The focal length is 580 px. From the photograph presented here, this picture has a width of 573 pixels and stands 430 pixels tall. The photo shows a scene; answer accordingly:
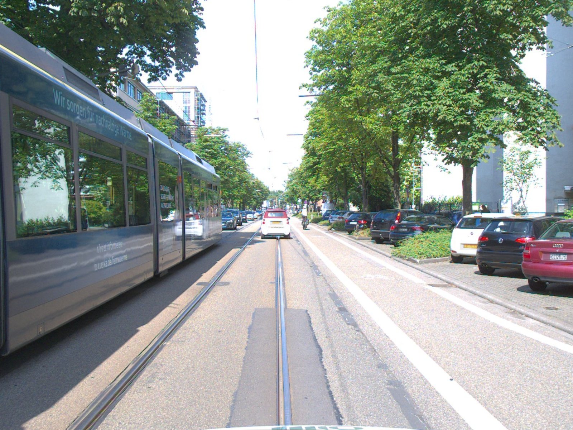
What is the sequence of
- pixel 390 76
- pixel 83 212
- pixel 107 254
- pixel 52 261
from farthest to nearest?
pixel 390 76
pixel 107 254
pixel 83 212
pixel 52 261

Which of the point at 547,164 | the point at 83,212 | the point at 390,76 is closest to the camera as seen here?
the point at 83,212

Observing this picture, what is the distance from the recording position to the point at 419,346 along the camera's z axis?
6.78 m

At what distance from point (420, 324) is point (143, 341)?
150 inches

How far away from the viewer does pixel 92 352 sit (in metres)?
6.22

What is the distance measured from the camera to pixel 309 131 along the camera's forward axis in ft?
199

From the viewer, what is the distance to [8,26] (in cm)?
581

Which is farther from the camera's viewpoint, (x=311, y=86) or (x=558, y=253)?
(x=311, y=86)

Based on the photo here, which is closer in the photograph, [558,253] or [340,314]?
[340,314]

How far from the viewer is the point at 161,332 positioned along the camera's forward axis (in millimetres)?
7342

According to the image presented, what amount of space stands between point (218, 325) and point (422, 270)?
945cm

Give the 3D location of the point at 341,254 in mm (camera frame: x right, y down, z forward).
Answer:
(1946, 1340, 20456)

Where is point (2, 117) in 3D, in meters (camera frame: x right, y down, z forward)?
(-2.54, -0.83, 5.17)

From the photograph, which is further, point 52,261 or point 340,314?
point 340,314

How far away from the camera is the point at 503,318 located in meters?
8.74

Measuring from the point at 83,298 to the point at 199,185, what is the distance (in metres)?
11.8

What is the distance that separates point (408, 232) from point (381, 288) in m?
12.3

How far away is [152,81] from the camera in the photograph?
29.1 meters

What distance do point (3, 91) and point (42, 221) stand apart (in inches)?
74.1

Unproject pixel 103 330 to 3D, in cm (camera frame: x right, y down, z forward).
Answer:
(-233, 141, 737)

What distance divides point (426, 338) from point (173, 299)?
4.69 metres

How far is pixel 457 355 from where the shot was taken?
252 inches

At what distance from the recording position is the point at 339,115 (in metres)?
39.0
